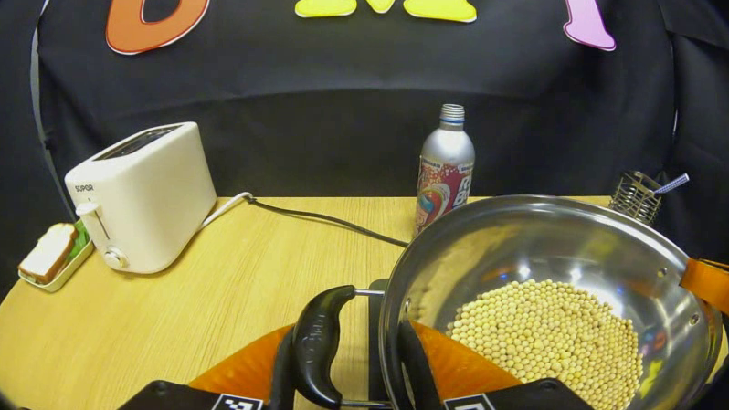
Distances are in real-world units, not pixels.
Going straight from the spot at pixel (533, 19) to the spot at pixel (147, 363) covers eighty-six centimetres.
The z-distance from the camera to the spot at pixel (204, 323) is twenty-four centimetres.
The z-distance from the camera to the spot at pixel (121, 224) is twenty-four centimetres.
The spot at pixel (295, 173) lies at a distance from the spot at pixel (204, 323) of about forty centimetres.
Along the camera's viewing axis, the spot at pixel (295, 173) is fifty-eight centimetres out.
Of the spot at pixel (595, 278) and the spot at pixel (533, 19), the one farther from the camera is the spot at pixel (533, 19).
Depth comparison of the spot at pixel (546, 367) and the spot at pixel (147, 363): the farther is the spot at pixel (147, 363).
